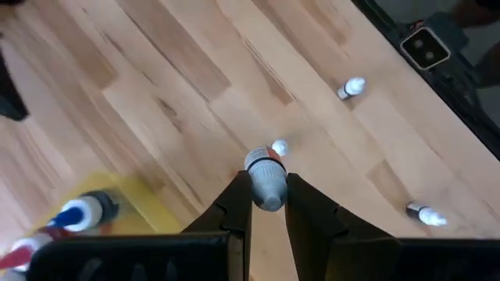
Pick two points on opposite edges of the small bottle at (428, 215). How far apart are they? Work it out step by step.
Physical size ≈ 4.2 cm
Opposite edges: (407, 206), (445, 223)
Size in the image = √((445 - 407)² + (223 - 206)²) = 42 px
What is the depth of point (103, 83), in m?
0.32
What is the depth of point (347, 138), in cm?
30.6
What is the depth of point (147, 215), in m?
0.30
